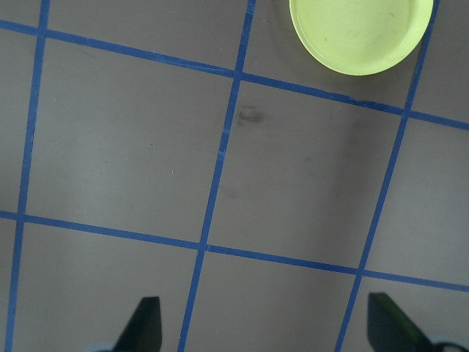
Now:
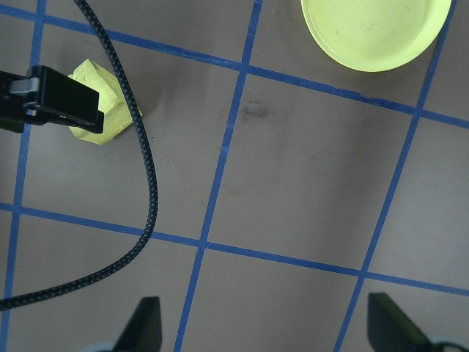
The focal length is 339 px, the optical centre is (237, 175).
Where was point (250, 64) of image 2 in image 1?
[243, 71]
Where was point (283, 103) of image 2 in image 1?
[277, 107]
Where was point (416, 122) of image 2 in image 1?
[405, 123]
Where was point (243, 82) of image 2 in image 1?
[238, 88]
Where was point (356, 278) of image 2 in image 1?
[354, 276]
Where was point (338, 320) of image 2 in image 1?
[337, 319]
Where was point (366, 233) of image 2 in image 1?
[361, 232]
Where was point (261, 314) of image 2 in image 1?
[262, 315]
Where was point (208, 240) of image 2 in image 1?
[208, 242]
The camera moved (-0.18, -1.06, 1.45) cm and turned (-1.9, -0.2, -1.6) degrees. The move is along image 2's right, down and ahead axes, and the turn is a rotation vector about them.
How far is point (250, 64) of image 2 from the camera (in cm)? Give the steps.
In image 1: (243, 71)
Lens distortion: small
Corrected for the turn = (243, 71) rotated by (1.9, 0.2, 1.6) degrees = (247, 59)
Shift in y = 59 - 64 = -5 px, too small to triangulate
Depth: about 41.8 cm
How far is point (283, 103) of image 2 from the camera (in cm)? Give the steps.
In image 1: (277, 107)
Lens distortion: small
Corrected for the turn = (277, 107) rotated by (1.9, 0.2, 1.6) degrees = (281, 96)
Shift in y = 96 - 103 = -7 px, too small to triangulate
Depth: about 43.2 cm
